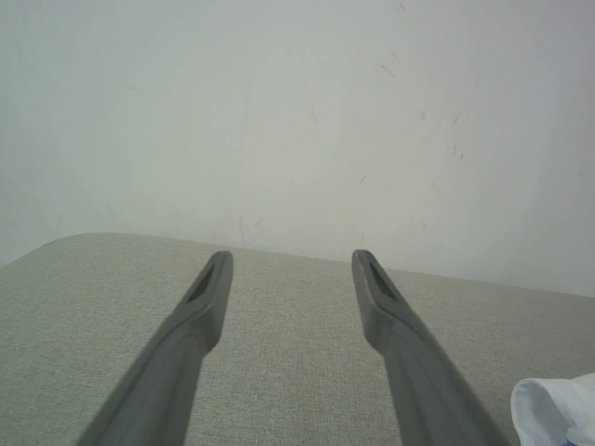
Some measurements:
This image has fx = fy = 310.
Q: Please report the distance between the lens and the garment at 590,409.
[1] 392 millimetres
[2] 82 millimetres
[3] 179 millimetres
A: 3
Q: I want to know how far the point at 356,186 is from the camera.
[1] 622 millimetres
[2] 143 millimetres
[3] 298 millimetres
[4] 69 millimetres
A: 1
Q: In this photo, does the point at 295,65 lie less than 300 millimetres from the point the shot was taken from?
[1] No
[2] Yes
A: 1
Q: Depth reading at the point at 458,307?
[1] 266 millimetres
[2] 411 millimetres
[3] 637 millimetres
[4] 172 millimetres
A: 2
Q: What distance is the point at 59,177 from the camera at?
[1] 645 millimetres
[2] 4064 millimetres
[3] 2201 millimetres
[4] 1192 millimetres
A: 1
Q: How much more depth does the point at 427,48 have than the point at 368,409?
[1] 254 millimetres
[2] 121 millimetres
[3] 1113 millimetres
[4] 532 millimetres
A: 1
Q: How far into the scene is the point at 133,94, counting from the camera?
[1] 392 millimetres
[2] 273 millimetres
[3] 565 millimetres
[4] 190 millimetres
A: 3
